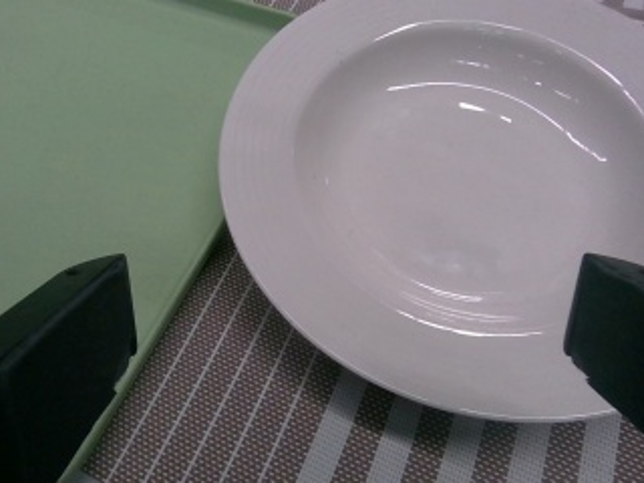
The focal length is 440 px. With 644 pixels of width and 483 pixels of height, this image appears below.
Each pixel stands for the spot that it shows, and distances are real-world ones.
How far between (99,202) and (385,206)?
0.447ft

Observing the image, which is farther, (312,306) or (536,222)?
(536,222)

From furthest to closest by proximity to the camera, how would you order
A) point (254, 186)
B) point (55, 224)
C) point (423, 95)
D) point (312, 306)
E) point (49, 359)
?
point (423, 95)
point (55, 224)
point (254, 186)
point (312, 306)
point (49, 359)

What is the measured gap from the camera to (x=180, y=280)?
7.46 inches

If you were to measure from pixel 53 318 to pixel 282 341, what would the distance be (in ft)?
0.393

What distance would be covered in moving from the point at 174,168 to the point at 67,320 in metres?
0.161

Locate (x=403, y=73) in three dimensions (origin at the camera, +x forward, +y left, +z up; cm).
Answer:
(22.4, -4.1, 8.6)

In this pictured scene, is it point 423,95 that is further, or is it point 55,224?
point 423,95

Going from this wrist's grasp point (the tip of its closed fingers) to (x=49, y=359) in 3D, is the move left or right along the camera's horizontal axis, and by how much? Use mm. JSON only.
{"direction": "left", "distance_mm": 45}

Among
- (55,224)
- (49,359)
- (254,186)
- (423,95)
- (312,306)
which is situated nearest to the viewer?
(49,359)

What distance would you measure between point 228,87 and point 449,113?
11.9cm

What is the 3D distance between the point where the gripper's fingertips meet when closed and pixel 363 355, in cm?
4.8

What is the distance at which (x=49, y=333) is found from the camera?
0.203 ft

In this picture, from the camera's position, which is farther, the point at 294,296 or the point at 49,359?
the point at 294,296

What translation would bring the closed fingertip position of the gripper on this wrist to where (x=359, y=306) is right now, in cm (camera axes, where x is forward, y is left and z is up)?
(4.6, -0.8, -1.7)

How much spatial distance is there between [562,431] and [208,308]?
0.472ft

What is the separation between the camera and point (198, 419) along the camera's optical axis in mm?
164

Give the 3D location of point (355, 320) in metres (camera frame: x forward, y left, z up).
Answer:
(0.155, -0.012, -0.028)

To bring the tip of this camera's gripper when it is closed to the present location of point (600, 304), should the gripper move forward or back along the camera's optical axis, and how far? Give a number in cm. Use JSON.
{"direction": "back", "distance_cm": 3.0}

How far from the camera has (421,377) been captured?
0.144 metres

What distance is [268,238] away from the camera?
0.167 meters

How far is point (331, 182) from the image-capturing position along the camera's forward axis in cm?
20.0

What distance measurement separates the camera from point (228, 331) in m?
0.180

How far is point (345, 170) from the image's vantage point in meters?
0.205

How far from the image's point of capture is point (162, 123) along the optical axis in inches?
8.98

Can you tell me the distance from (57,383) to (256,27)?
24.3 cm

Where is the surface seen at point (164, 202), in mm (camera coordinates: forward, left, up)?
(207, 76, 19)
